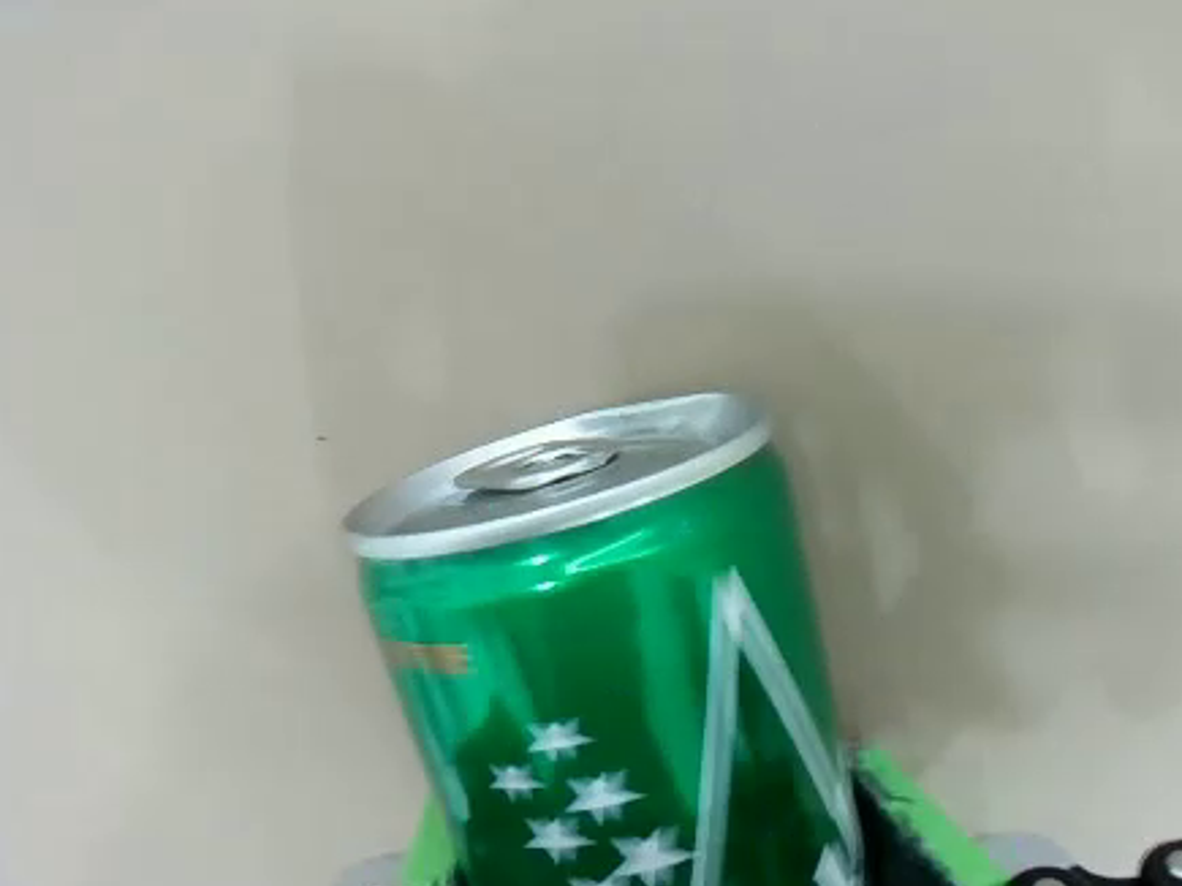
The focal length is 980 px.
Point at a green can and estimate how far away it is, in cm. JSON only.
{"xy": [585, 585], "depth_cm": 9.0}
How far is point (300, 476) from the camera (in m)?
0.148
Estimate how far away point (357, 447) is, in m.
0.145
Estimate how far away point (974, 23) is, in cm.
11.3
